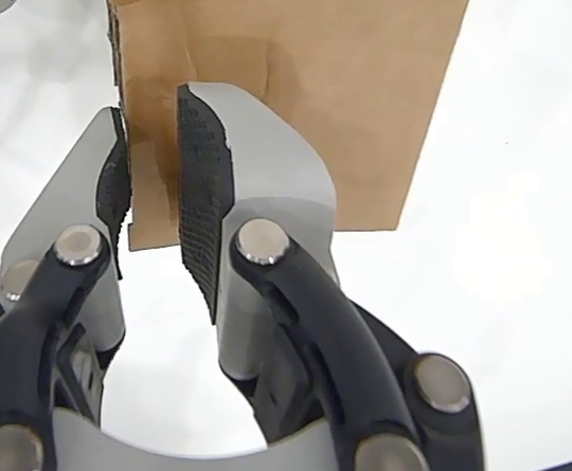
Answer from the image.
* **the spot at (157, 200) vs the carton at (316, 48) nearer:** carton at (316, 48)
